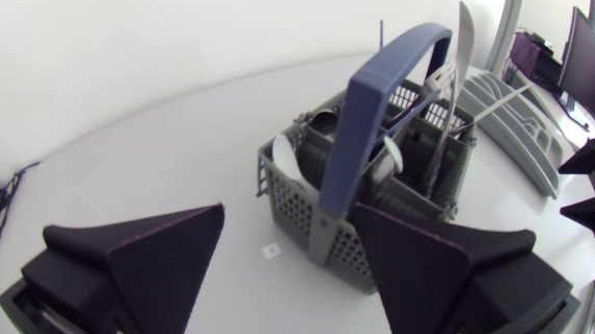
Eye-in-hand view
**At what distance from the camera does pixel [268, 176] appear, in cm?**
about 20.8 cm

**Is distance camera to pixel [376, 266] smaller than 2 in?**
nope

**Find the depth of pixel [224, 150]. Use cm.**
about 34.6 cm

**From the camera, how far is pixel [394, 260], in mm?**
about 74 mm

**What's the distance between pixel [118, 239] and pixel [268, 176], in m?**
about 0.164 m

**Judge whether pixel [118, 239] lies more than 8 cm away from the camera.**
nope

